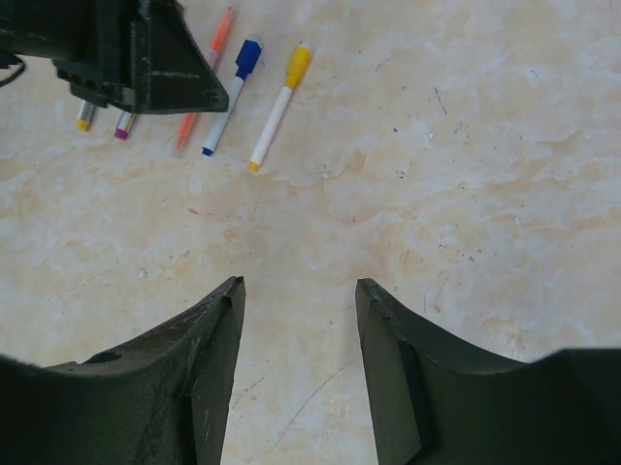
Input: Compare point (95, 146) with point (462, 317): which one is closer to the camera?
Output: point (462, 317)
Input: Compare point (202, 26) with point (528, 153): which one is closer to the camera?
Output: point (528, 153)
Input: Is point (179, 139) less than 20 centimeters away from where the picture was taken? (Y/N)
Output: N
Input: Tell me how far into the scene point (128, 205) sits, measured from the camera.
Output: 33.2 centimeters
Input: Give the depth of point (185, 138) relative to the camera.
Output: 32.9 centimeters
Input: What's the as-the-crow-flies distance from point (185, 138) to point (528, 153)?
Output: 26.8 centimeters
